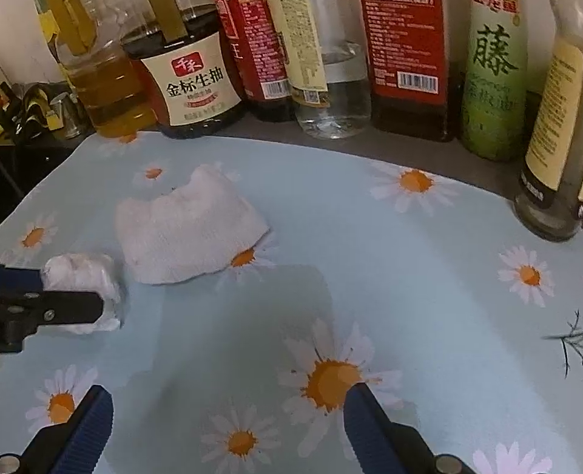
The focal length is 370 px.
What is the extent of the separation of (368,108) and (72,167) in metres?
0.322

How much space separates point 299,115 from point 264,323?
0.186 meters

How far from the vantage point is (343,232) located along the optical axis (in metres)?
0.233

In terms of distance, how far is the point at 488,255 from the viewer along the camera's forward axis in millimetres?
205

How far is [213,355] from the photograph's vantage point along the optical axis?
7.39 inches

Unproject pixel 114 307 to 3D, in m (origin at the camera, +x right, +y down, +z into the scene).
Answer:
(-0.105, 0.040, 0.201)

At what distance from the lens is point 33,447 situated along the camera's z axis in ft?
0.208

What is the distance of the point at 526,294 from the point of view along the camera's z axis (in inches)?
7.21

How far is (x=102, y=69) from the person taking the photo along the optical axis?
33.3 cm

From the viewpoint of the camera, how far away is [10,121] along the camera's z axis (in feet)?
1.818

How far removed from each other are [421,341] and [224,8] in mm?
279

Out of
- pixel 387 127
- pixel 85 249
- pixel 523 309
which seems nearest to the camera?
pixel 523 309

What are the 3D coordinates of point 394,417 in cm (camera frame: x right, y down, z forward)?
(5.0, 8.0, 15.2)

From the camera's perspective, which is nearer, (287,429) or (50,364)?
(287,429)

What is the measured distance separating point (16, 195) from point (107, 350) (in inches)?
26.77

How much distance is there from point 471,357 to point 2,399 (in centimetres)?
29.4

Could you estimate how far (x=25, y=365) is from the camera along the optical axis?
0.651ft

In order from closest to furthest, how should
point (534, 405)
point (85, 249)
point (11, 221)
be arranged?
point (534, 405)
point (85, 249)
point (11, 221)

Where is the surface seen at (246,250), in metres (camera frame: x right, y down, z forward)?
(-0.029, 0.009, 0.235)

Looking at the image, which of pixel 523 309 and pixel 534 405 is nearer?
pixel 534 405

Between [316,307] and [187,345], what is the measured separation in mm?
75

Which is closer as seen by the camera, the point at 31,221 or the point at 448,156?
the point at 448,156

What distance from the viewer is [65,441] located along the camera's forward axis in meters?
0.068
